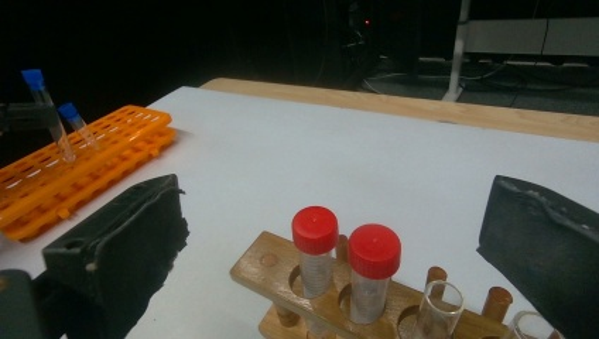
Tell which is farther away: the surface at 458,178 or the surface at 297,228.
[1] the surface at 297,228
[2] the surface at 458,178
Answer: [2] the surface at 458,178
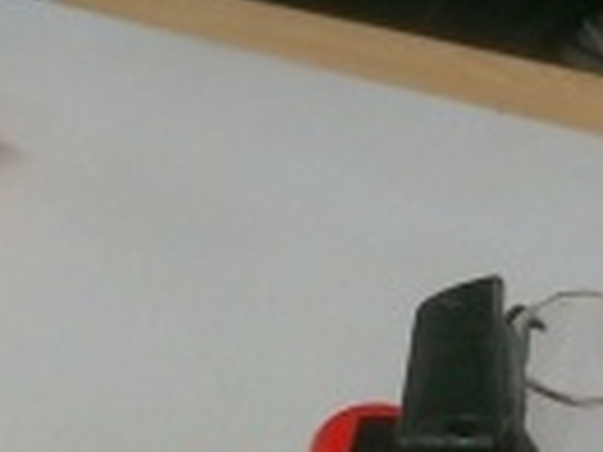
Tell which is farther away: the surface at 408,180 or the surface at 248,385.
[1] the surface at 408,180
[2] the surface at 248,385
Answer: [1] the surface at 408,180
